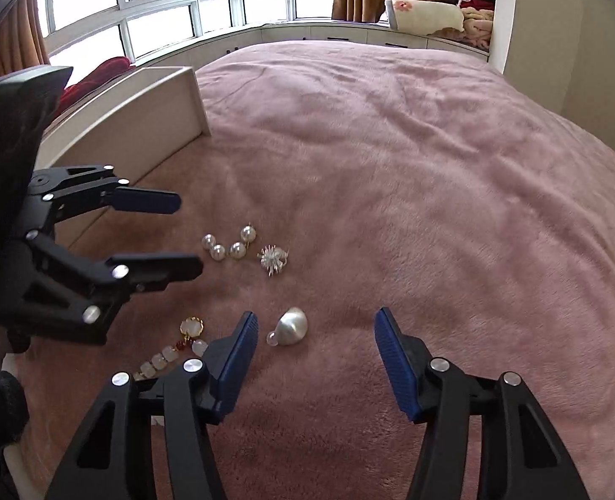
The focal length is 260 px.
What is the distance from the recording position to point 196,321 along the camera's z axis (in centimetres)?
15.6

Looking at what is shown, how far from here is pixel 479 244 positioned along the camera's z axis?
6.07 inches

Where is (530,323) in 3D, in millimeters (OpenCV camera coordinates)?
(131, 44, 105)

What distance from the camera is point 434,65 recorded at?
370 mm

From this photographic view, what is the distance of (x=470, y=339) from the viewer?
117mm

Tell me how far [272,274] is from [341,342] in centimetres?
6.6

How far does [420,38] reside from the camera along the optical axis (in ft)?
3.24

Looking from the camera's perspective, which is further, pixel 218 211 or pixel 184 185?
pixel 184 185

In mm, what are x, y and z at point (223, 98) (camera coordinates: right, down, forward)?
(-145, -255, 368)

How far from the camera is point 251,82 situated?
0.40 m

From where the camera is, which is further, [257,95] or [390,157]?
[257,95]

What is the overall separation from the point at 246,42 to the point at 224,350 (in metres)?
1.76

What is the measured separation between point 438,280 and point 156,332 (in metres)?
0.19

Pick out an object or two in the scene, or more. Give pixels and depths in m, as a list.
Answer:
- silver shell charm (291, 326): 0.144 m

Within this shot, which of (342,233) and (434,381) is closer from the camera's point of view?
(434,381)

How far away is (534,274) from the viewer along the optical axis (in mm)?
121

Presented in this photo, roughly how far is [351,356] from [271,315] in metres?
0.06

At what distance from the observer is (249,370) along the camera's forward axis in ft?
0.45
